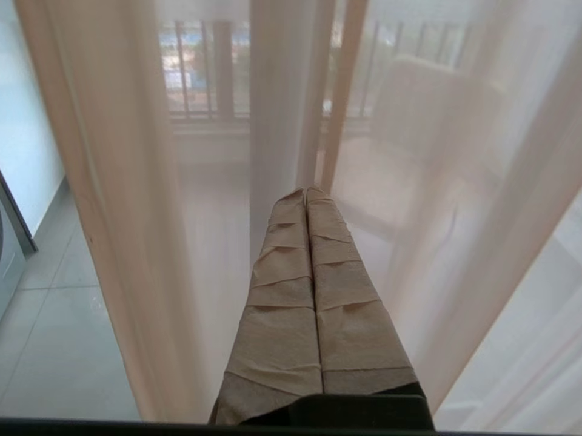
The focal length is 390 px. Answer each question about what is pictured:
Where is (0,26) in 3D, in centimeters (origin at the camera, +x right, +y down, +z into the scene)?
(-115.3, -76.2, 147.8)

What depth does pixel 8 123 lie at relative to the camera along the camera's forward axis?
151.0 cm

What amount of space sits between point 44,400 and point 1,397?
0.143m

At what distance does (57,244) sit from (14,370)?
59.1 cm

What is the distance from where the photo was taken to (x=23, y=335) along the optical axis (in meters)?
1.378

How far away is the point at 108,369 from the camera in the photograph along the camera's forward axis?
4.325 ft

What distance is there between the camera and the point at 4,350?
1330mm

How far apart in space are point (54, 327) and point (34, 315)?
0.111m

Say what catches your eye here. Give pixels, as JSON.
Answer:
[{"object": "sheer curtain", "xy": [125, 211]}]

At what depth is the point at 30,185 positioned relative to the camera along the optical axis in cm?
163.9

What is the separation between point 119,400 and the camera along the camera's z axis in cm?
124.8

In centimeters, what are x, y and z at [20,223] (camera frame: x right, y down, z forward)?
(-111.5, 2.4, 154.0)

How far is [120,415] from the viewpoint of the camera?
121.0cm

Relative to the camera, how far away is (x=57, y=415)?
1.167 m

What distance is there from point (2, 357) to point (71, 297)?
0.303 m
